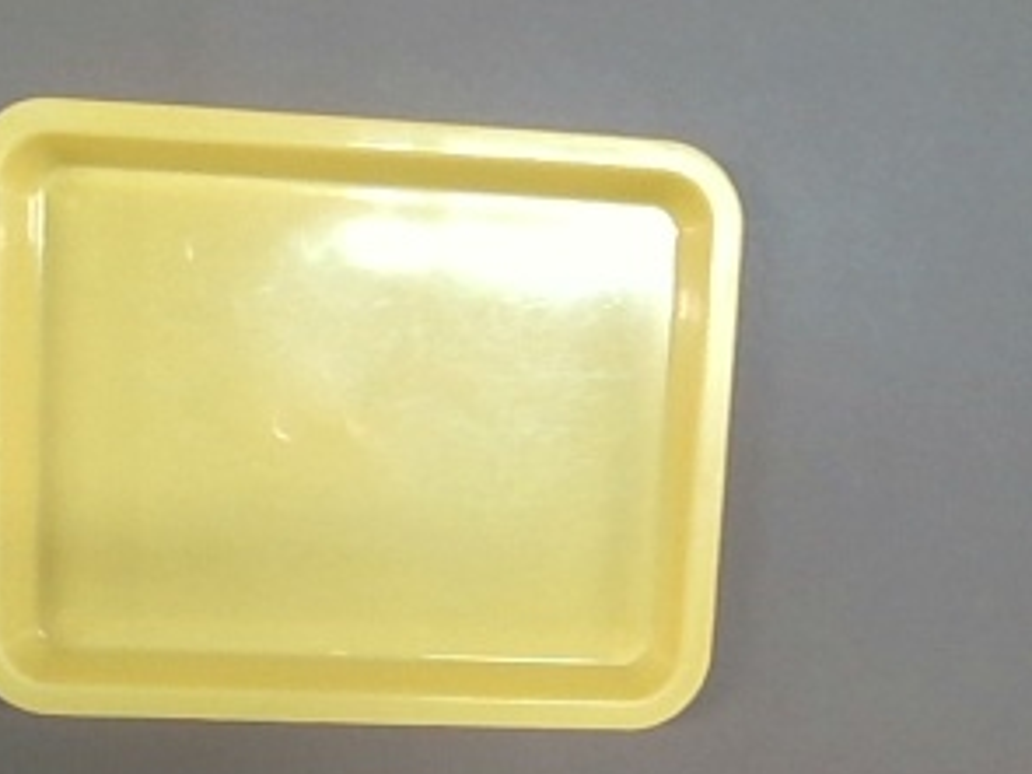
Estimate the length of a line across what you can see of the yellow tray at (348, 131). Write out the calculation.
True size ≈ 26.9 cm
Edges: (337, 724), (356, 119)
Size in the image = sqrt((356 - 337)^2 + (724 - 119)^2) = 605 px
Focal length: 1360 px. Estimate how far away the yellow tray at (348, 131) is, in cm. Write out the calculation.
Distance from the camera = focal length * true size / size in the image = 1360 * 26.9 / 605 = 60.5 cm
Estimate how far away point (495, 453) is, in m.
0.629
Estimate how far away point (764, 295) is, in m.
0.628
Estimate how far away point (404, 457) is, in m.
0.625
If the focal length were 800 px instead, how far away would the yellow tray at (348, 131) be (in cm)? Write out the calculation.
Distance from the camera = focal length * true size / size in the image = 800 * 26.9 / 605 = 35.6 cm
